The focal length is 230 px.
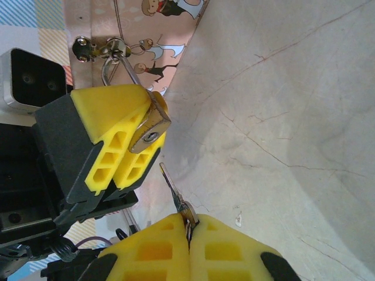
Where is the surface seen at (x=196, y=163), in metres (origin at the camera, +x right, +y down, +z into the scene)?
(0.010, 0.018, 0.185)

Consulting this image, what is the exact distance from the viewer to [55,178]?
0.135 meters

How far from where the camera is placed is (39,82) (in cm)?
16.9

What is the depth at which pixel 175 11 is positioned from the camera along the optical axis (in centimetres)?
14.6

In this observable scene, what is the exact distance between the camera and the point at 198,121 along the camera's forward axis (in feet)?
0.578

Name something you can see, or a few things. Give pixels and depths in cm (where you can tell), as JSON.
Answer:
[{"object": "slim silvery key", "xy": [174, 190]}, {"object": "small brass padlock", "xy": [151, 126], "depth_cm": 12.6}]

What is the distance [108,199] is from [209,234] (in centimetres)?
10.0

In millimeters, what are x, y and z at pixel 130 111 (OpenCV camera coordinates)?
(-28, -15, 119)

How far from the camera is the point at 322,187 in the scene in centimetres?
8.7

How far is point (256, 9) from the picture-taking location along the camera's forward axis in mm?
110

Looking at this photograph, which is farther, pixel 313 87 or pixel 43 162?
pixel 43 162

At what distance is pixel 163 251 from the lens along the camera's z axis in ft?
0.236

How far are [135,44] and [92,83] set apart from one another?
0.164 ft

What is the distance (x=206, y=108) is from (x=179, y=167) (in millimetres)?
77

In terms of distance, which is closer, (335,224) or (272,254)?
(272,254)

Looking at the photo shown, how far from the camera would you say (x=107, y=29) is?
0.468 feet

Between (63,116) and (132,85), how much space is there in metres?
0.041

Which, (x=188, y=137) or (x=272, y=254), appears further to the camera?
(x=188, y=137)
